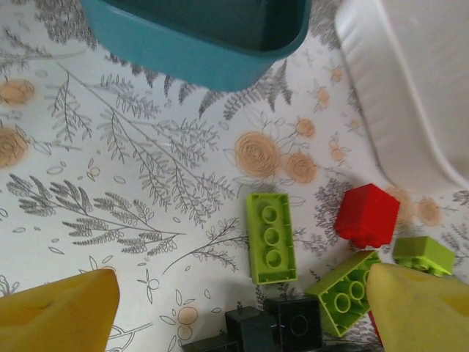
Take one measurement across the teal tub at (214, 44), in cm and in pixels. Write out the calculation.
Actual size: about 13.8 cm
Opposite edges: (103, 45), (299, 45)
Size in pixels = 299 - 103 = 196 px
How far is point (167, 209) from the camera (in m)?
0.20
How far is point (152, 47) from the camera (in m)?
0.19
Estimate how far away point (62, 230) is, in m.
0.18
